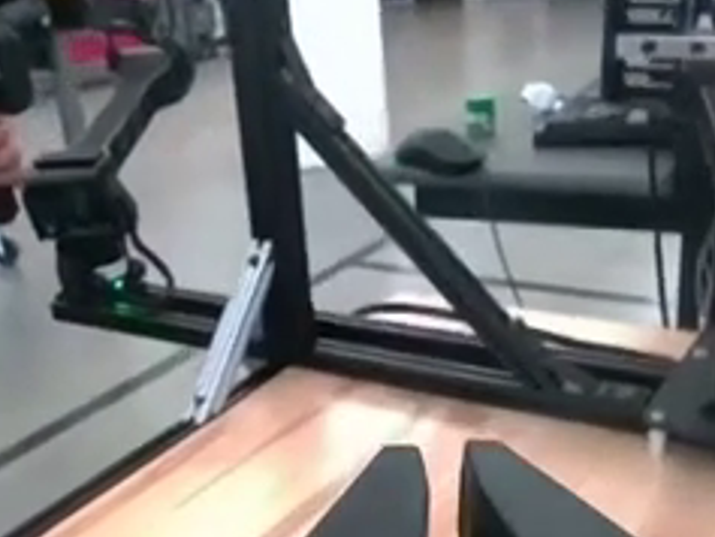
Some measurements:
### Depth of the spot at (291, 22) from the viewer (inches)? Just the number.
29.4

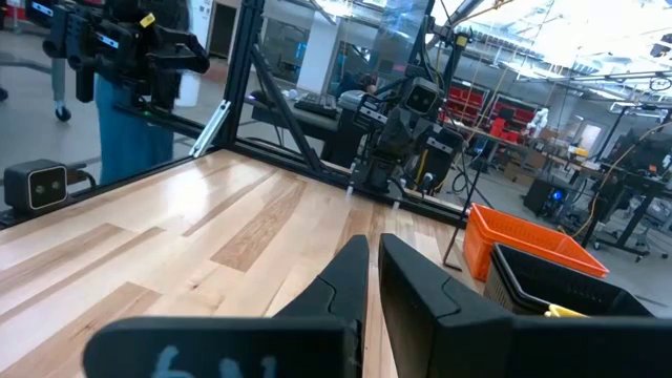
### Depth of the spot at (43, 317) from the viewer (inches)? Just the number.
10.7

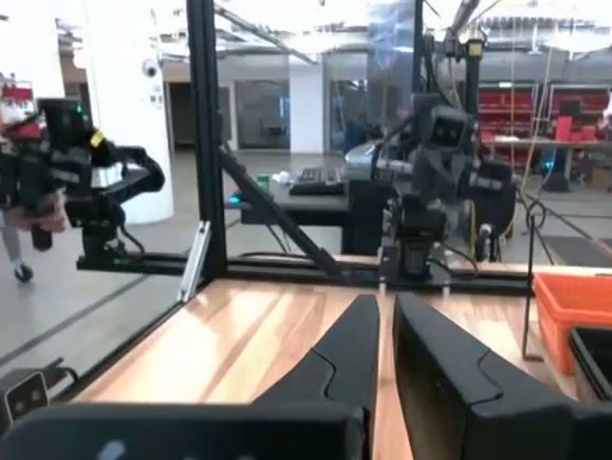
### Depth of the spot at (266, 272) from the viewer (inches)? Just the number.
33.8

